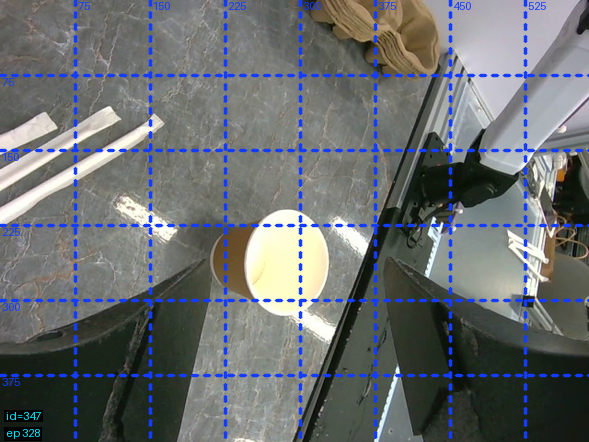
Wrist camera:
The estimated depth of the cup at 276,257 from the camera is 37.7 cm.
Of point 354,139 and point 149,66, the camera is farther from point 354,139.
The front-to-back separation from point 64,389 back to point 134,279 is 25.4 cm.
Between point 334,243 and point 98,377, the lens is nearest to point 98,377.
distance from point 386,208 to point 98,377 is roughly 52.5 cm
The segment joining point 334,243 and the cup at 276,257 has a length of 11.6 cm.
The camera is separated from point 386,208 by 56.1 cm.
